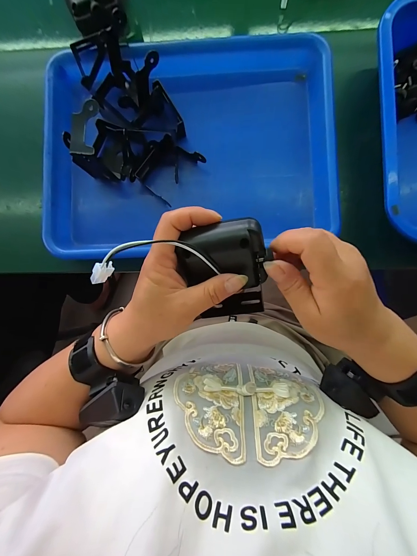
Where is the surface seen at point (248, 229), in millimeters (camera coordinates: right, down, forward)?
(30, -36, 181)

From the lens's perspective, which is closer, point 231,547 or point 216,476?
point 231,547

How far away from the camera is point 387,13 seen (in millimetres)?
251

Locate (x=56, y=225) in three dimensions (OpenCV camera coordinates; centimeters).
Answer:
(-17.5, -6.1, 28.2)

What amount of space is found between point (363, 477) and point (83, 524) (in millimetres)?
178

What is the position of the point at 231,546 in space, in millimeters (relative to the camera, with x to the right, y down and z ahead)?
(13, 154, 141)

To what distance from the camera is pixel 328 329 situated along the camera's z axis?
184 mm

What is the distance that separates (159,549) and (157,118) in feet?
1.24

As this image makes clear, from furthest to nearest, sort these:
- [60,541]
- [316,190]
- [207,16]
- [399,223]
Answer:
[207,16] → [316,190] → [399,223] → [60,541]

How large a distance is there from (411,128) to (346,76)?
108 mm

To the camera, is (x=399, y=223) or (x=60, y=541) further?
(x=399, y=223)

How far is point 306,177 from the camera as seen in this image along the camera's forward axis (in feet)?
0.95

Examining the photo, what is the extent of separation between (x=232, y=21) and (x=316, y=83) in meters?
0.15

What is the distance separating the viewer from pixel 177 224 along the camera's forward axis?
0.19 meters

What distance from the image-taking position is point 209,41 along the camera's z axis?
28.7 cm

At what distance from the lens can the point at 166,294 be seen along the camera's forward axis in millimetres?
191

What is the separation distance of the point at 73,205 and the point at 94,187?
0.110 feet

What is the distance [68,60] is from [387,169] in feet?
1.26

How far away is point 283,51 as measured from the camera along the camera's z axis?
0.947ft

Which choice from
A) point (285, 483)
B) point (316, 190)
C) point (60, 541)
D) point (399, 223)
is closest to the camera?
point (60, 541)

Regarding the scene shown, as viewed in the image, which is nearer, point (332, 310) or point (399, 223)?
point (332, 310)

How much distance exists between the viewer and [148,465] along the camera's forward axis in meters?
0.17

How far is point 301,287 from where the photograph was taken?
0.615ft
